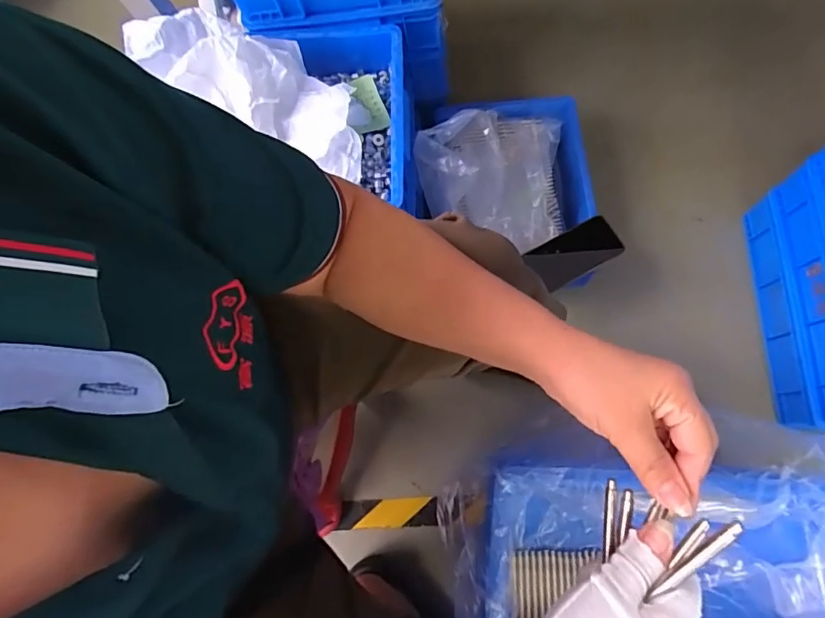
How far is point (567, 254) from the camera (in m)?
0.788
